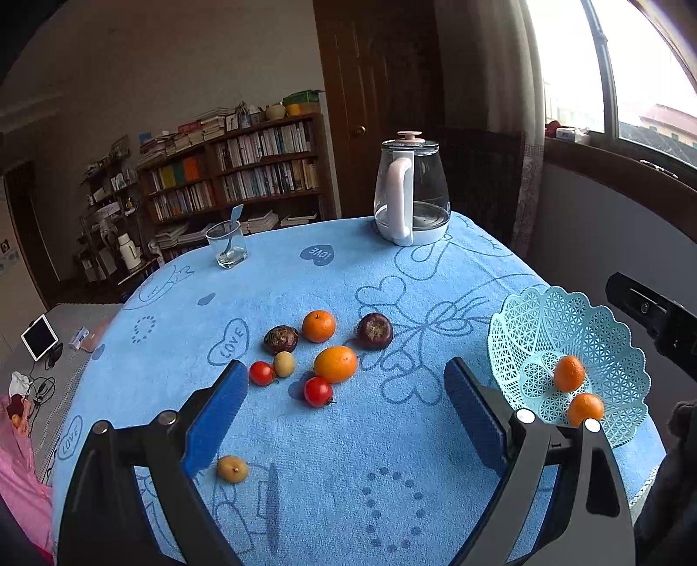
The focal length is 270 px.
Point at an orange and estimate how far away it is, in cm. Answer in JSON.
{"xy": [335, 364], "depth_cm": 25.6}
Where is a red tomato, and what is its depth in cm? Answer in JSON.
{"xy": [318, 392], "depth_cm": 23.8}
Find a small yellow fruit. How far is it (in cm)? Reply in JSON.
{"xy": [284, 362], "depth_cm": 27.5}
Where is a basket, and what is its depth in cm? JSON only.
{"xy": [536, 329], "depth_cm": 26.2}
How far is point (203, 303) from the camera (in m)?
0.40
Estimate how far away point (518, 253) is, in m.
1.03
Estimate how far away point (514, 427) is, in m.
0.06
